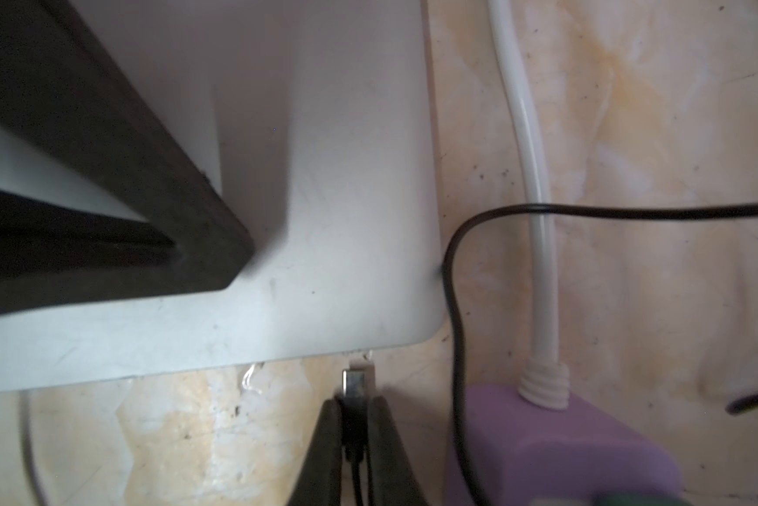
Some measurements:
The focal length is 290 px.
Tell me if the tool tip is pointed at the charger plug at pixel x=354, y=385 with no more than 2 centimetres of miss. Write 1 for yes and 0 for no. 1
